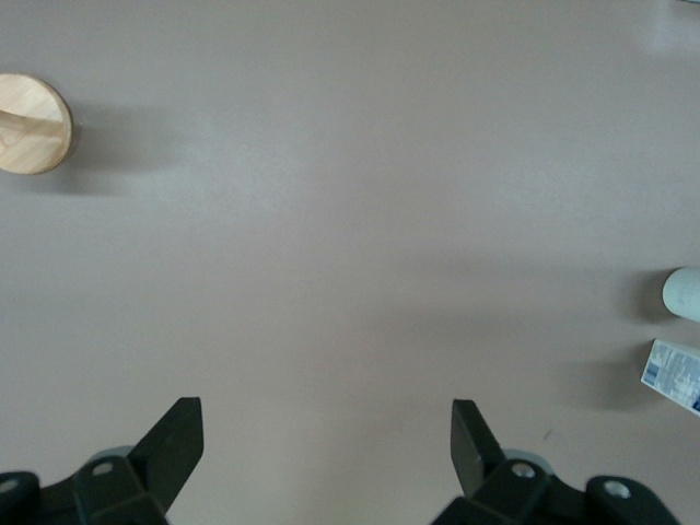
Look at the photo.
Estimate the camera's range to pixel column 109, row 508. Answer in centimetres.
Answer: Around 8.6 cm.
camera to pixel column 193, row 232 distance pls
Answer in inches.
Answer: Around 23.7 in.
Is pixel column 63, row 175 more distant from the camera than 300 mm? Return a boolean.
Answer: True
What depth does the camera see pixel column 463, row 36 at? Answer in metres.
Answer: Around 0.575 m.
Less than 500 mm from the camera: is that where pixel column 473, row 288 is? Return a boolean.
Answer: False
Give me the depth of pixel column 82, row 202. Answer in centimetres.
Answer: Around 59.1 cm.
